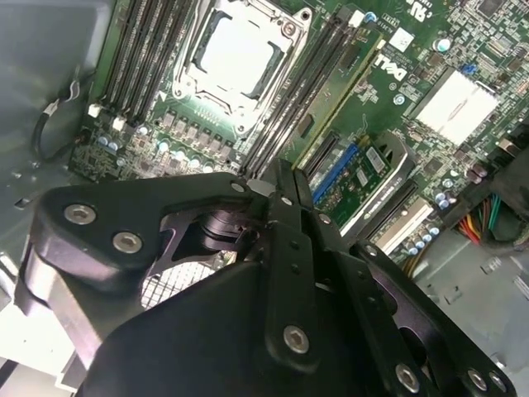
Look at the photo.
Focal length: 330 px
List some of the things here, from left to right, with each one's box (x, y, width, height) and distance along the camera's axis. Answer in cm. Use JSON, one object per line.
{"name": "black cable", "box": [31, 111, 43, 53], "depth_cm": 21.9}
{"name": "green computer motherboard", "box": [69, 0, 460, 260], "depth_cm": 25.0}
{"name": "green expansion card", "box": [317, 146, 74, 81], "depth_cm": 22.5}
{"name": "colored wire bundle", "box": [459, 194, 42, 51], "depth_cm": 26.3}
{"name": "black cable", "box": [480, 227, 49, 29], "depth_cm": 23.8}

